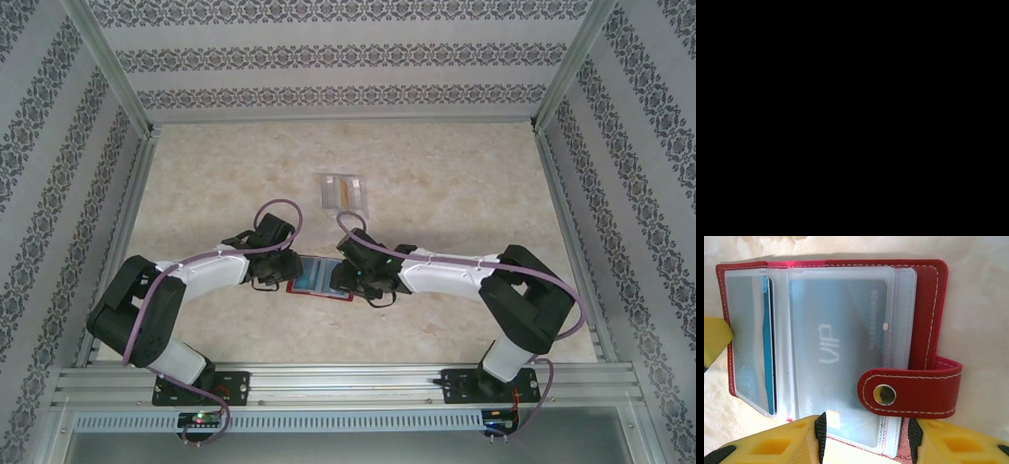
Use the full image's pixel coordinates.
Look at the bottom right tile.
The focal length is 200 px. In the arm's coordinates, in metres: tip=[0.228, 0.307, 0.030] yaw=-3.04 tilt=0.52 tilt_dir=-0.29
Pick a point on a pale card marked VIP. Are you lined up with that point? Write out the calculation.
Pale card marked VIP: pixel (836, 338)
Spot straight below the gripper: (874, 416)
Error right in the picture ≈ -0.022 m
Error up in the picture ≈ 0.038 m
Picture right, in the arm's axes = (cos(yaw), sin(yaw)) = (cos(-3.04), sin(-3.04)) = (-0.995, -0.101)
Picture up, in the arm's axes = (-sin(yaw), cos(yaw)) = (0.101, -0.995)
Move = error right × picture right + error up × picture up = -0.022 × (-0.995, -0.101) + 0.038 × (0.101, -0.995) = (0.026, -0.036) m
Target = tip + move = (0.228, 0.307) + (0.026, -0.036) = (0.254, 0.271) m
Distance to move = √(0.026² + (-0.036)²) = 0.044 m
Lined up (within 0.02 m)? 0.044 ≥ 0.02, so no
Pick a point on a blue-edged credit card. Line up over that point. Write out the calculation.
Blue-edged credit card: pixel (767, 342)
Spot straight below the gripper: (874, 416)
Error right in the picture ≈ -0.072 m
Error up in the picture ≈ 0.031 m
Picture right, in the arm's axes = (cos(yaw), sin(yaw)) = (cos(-3.04), sin(-3.04)) = (-0.995, -0.101)
Picture up, in the arm's axes = (-sin(yaw), cos(yaw)) = (0.101, -0.995)
Move = error right × picture right + error up × picture up = -0.072 × (-0.995, -0.101) + 0.031 × (0.101, -0.995) = (0.075, -0.024) m
Target = tip + move = (0.228, 0.307) + (0.075, -0.024) = (0.303, 0.283) m
Distance to move = √(0.075² + (-0.024)²) = 0.079 m
Lined up before moving (within 0.02 m)? 0.079 ≥ 0.02, so no
